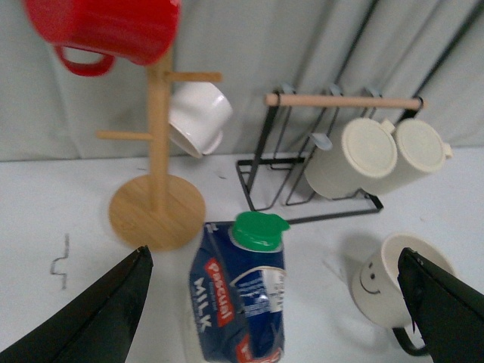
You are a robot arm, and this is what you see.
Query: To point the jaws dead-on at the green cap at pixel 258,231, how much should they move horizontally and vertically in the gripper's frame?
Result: right by 0.1 centimeters, then down by 4.2 centimeters
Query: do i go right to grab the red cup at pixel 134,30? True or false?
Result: false
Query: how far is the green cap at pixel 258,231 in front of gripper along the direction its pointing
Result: 6.4 centimeters
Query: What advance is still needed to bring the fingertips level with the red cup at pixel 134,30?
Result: 13.4 centimeters
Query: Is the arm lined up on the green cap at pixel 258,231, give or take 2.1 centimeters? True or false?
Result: false
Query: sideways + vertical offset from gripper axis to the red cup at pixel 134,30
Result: left by 7.5 centimeters, then up by 6.0 centimeters
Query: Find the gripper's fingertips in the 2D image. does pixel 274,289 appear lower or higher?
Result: lower
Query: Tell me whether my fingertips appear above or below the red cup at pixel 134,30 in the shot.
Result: below
